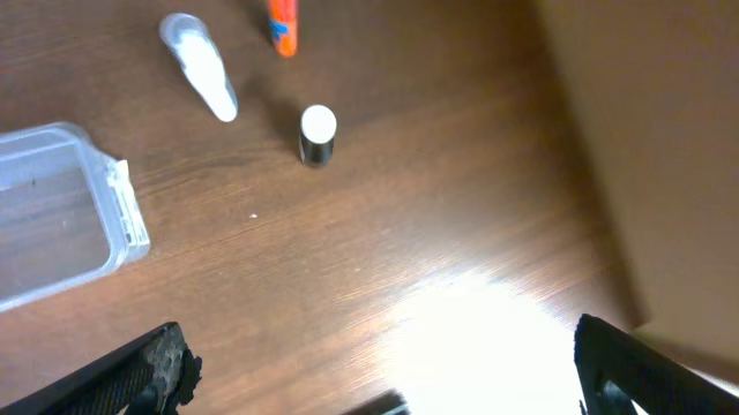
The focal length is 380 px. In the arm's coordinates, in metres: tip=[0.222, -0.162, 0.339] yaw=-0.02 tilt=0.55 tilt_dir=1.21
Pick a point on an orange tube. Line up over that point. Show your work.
Orange tube: at (285, 40)
Where the gripper would land: (306, 263)
Offset right in the image ≈ -0.030 m
Offset up in the image ≈ 0.242 m
Image right, in the arm's axes = (cos(yaw), sin(yaw)) = (cos(-0.02), sin(-0.02)) = (1.000, -0.020)
Image up, in the arm's axes = (-sin(yaw), cos(yaw)) = (0.020, 1.000)
Move = offset right × image right + offset up × image up = -0.030 × (1.000, -0.020) + 0.242 × (0.020, 1.000) = (-0.025, 0.243) m
Goal = tip + move = (0.222, -0.162) + (-0.025, 0.243) = (0.197, 0.081) m
Distance to move = √((-0.025)² + 0.243²) = 0.244 m
Lined up before moving (within 0.02 m)? 0.244 ≥ 0.02, so no
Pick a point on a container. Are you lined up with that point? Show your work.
Container: at (73, 229)
Where the gripper would land: (306, 263)
Offset right in the image ≈ -0.246 m
Offset up in the image ≈ 0.035 m
Image right, in the arm's axes = (cos(yaw), sin(yaw)) = (cos(-0.02), sin(-0.02)) = (1.000, -0.020)
Image up, in the arm's axes = (-sin(yaw), cos(yaw)) = (0.020, 1.000)
Move = offset right × image right + offset up × image up = -0.246 × (1.000, -0.020) + 0.035 × (0.020, 1.000) = (-0.245, 0.040) m
Goal = tip + move = (0.222, -0.162) + (-0.245, 0.040) = (-0.023, -0.122) m
Distance to move = √((-0.245)² + 0.040²) = 0.248 m
Lined up (within 0.02 m)? 0.248 ≥ 0.02, so no
